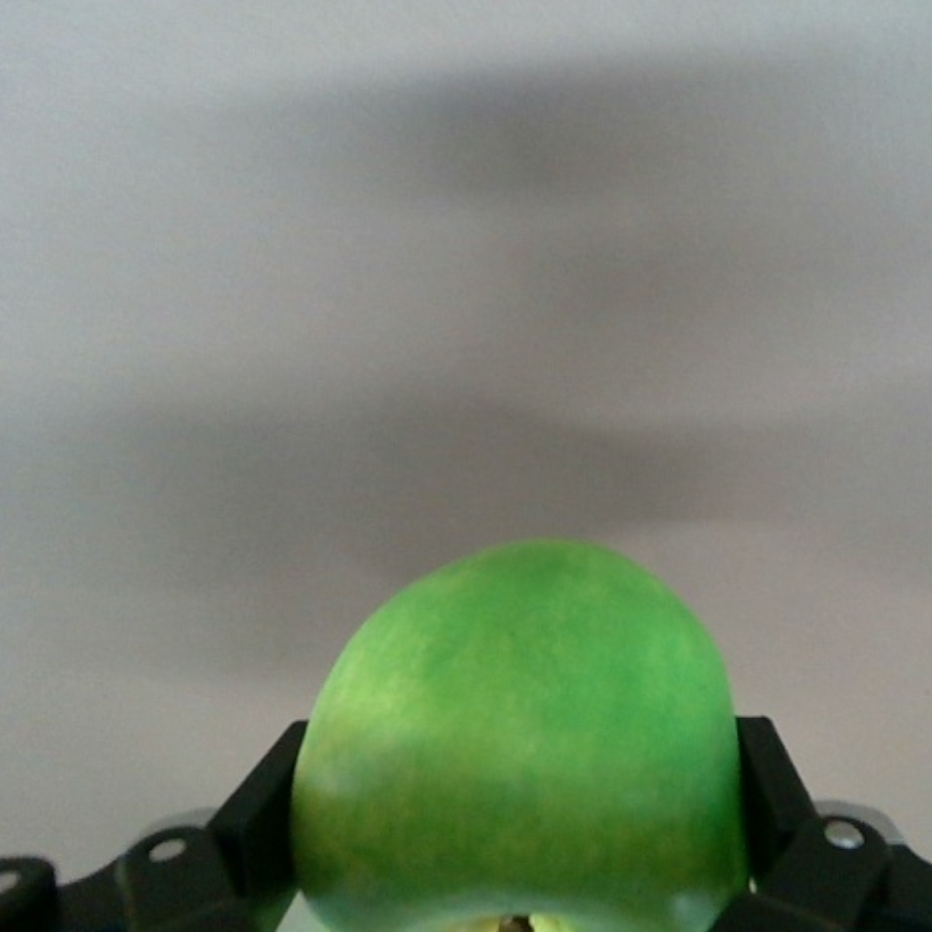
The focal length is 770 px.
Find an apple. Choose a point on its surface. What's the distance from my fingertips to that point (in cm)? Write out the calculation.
Where the fingertips would meet: at (532, 738), depth ≈ 16.4 cm
Apple: at (519, 764), depth ≈ 11.4 cm
Forward = object depth - fingertip depth = 11.4 - 16.4 = -5.0 cm
Right of the fingertips ≈ 0.1 cm
Down from the fingertips ≈ -1.4 cm
Distance = √(forward² + right² + down²) = √((-5.0)² + 0.1² + (-1.4)²) = 5.2 cm
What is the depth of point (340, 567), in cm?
30.9
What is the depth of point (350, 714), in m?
0.12
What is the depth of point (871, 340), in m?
0.23
